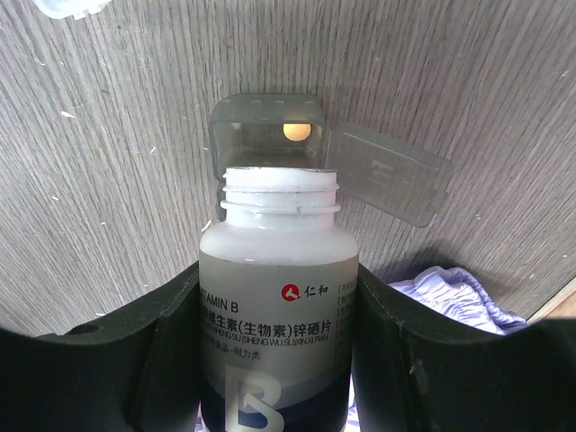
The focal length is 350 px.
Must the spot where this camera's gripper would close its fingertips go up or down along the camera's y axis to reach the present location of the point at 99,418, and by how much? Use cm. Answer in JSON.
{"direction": "down", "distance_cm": 1.7}

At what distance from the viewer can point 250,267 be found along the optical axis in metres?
0.091

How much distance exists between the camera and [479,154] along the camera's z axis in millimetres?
148

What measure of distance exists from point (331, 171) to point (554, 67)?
9.2cm

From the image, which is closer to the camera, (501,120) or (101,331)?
(101,331)

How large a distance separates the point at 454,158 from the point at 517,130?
2.5cm

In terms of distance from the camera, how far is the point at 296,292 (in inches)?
3.61

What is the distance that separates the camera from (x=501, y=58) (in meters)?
0.119

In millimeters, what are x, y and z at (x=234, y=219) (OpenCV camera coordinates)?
(-14, 0, 101)

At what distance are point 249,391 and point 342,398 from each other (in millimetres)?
31

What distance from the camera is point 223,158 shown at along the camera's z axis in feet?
0.478

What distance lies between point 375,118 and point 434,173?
0.136 feet

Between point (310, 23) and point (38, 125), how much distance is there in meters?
0.109

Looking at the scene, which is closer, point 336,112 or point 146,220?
point 336,112

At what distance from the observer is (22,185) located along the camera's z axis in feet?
0.516

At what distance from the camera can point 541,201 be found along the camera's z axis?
168mm

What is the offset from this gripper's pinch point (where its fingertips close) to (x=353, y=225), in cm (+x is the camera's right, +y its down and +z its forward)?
(3.8, -1.5, 3.0)

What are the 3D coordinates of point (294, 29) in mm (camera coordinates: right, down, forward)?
(4, -61, 112)

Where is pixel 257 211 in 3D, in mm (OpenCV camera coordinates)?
(-7, -2, 96)

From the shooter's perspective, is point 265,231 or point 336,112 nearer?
point 265,231

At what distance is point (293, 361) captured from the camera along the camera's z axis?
94 millimetres

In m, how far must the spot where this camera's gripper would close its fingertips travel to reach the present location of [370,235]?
0.061

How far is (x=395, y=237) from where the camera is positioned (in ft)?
0.612

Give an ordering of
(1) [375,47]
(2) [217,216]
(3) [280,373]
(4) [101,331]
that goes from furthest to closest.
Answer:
(2) [217,216] → (1) [375,47] → (3) [280,373] → (4) [101,331]

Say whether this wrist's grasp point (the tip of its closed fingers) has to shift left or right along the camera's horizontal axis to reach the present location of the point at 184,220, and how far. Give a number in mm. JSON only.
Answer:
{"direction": "left", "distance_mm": 47}

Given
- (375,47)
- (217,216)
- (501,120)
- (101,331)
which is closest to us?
(101,331)

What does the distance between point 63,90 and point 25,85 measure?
0.041 feet
